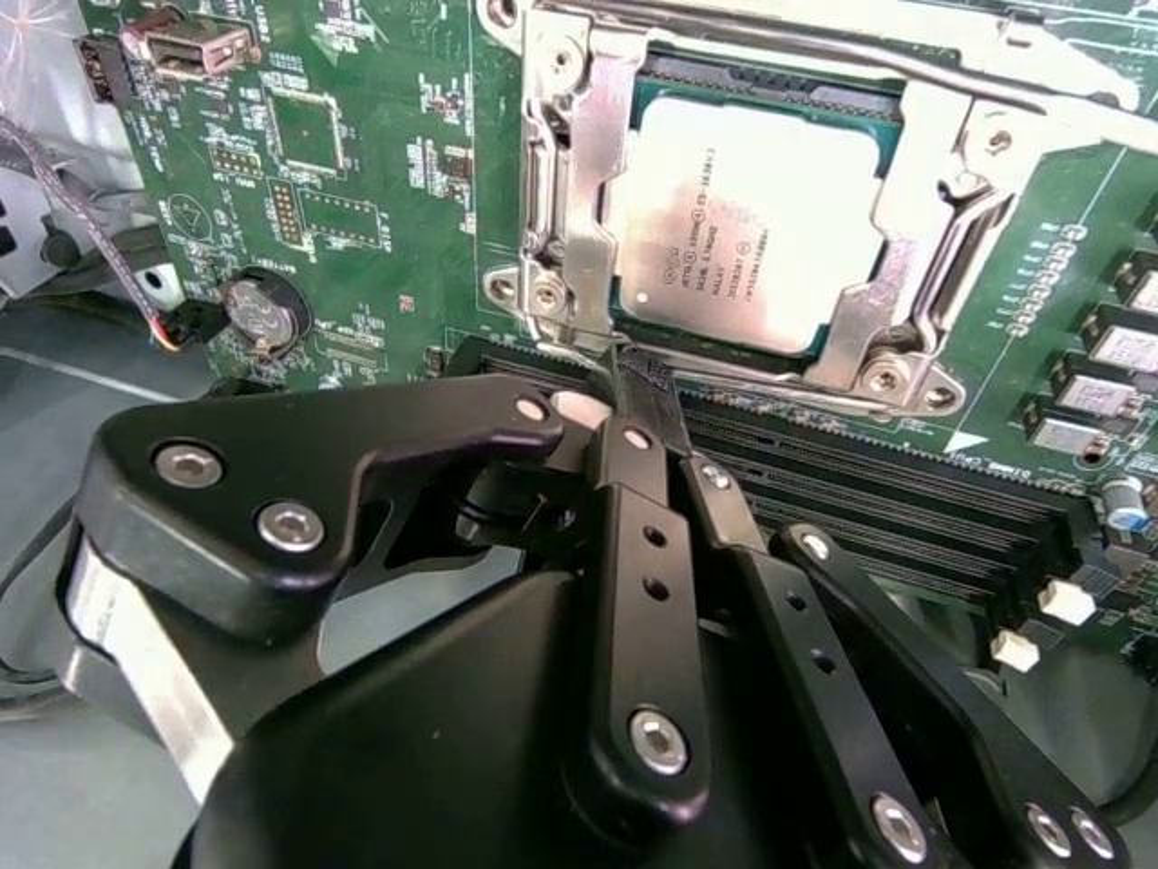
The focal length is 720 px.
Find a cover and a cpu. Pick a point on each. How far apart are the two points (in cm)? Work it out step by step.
Cover: pixel (932, 218), depth ≈ 11.6 cm
Cpu: pixel (751, 225), depth ≈ 12.5 cm
Offset across the image ≈ 2.8 cm
Depth offset = 12.5 - 11.6 = 0.9 cm
Straight-line distance = sqrt(offset across the image^2 + depth offset^2) = sqrt(2.8^2 + 0.9^2) = 2.9 cm
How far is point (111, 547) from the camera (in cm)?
6.9
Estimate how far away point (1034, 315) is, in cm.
12.7
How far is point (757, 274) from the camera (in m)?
0.131
